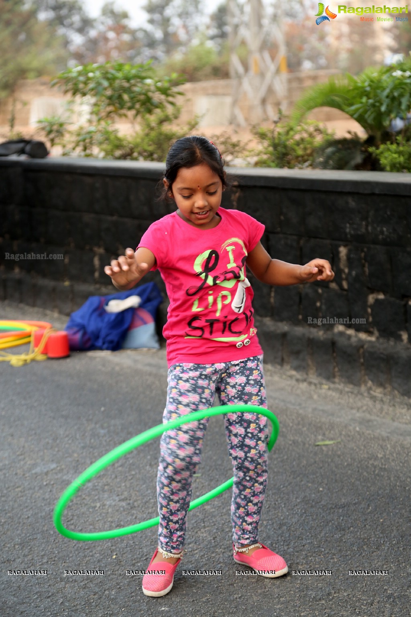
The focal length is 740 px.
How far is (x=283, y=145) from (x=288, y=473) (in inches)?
150

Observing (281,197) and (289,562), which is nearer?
(289,562)

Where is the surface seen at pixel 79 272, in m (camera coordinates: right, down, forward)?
(-1.25, -0.36, 7.33)

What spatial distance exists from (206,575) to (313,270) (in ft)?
4.35

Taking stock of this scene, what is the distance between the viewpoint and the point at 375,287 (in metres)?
5.02

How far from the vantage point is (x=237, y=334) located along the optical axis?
2.91 metres

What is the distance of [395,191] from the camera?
15.6 feet

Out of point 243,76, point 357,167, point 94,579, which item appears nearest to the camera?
point 94,579

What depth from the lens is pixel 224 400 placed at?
116 inches

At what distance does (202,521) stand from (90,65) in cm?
649

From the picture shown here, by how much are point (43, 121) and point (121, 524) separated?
664cm

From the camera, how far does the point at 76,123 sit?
31.7 feet

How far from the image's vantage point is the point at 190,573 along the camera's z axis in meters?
3.07

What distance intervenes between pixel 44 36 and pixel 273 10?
55.4 ft

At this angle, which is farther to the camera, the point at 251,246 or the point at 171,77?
the point at 171,77

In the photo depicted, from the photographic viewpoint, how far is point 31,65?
3017 cm

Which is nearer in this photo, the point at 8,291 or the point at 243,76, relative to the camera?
the point at 8,291

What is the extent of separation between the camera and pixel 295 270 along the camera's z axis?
3.07m

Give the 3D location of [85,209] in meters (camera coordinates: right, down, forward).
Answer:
(-1.16, -0.95, 7.12)

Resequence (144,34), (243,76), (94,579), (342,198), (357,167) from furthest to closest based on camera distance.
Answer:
(144,34), (243,76), (357,167), (342,198), (94,579)

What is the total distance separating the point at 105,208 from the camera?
6.93 m

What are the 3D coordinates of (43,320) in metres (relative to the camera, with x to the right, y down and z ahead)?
(-1.65, 0.13, 7.54)

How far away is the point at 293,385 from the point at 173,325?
2.67 m
